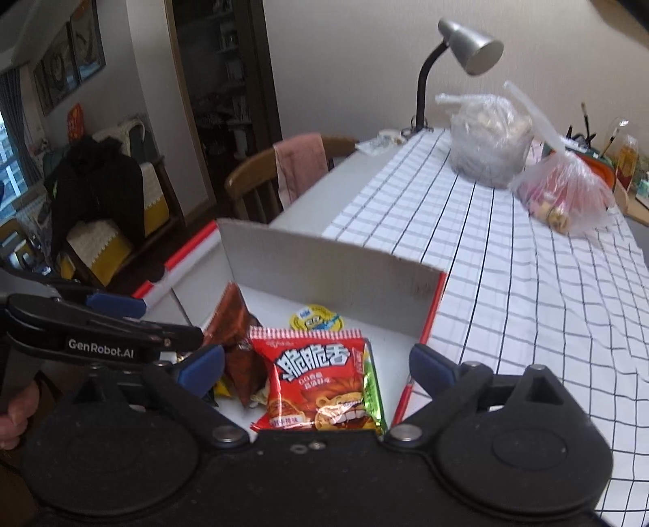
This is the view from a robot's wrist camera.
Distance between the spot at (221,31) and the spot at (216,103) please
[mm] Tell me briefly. The straight-line distance between the spot at (221,31) and the spot at (216,103) is 952mm.
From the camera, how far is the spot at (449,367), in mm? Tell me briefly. In this image, the depth of the spot at (449,367) is roughly 100mm.
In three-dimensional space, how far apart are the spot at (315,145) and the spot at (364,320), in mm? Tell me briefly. The vector from the spot at (315,145) to the spot at (364,320) has a length of 644mm.
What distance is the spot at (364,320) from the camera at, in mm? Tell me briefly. From the viewpoint of this photo, the spot at (364,320) is 354mm away.
